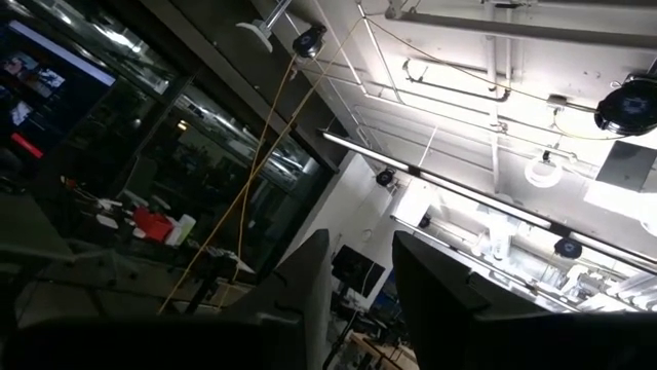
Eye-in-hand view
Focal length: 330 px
[INFO] proximity winner pixel (571, 133) vs pixel (137, 197): Pixel (571, 133).
[INFO] camera range to pixel (411, 89): 3.37 metres.
[INFO] estimated depth of pixel (71, 48): 0.96 metres.
[INFO] range pixel (137, 197) to pixel (71, 48): 2.40 metres.
[INFO] pixel (363, 219) depth (from camera): 5.28 metres.
[INFO] extra camera distance pixel (314, 171) compared to pixel (623, 60): 3.43 metres.
[INFO] distance from pixel (411, 89) to pixel (363, 219): 2.46 metres.
